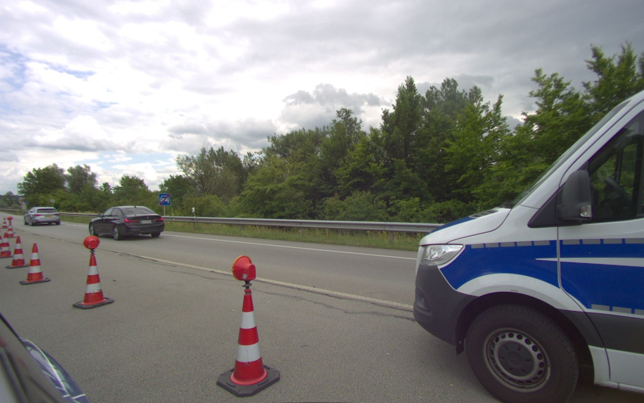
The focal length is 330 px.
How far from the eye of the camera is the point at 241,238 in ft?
48.0

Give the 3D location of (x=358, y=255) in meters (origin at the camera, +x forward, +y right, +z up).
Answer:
(9.35, 1.15, -1.50)

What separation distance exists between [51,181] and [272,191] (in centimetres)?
7590

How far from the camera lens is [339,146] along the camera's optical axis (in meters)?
21.9

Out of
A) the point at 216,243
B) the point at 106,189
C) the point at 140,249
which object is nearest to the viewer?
the point at 140,249

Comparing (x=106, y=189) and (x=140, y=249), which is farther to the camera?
(x=106, y=189)

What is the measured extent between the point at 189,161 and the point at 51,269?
143 ft

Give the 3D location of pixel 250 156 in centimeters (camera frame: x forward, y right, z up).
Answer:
(7961, -1583, 1016)

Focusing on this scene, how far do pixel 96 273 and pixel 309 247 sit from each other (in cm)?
606

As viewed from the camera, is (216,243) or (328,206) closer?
(216,243)

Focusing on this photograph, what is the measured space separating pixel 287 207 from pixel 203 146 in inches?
1515

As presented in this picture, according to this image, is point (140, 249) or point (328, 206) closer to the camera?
point (140, 249)

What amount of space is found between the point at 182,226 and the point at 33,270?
13.6 m

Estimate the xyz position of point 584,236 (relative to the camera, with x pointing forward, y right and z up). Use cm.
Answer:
(211, 169, -22)

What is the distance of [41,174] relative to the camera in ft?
236

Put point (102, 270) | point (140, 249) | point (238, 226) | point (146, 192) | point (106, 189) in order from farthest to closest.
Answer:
point (106, 189), point (146, 192), point (238, 226), point (140, 249), point (102, 270)

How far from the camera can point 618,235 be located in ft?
6.70

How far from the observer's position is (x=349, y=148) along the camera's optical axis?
21.4 m

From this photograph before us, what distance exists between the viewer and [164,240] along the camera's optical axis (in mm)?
14548

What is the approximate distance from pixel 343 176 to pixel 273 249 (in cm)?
921

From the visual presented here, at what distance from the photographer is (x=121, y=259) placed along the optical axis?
951cm

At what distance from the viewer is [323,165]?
72.1ft

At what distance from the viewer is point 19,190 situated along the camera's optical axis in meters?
70.8
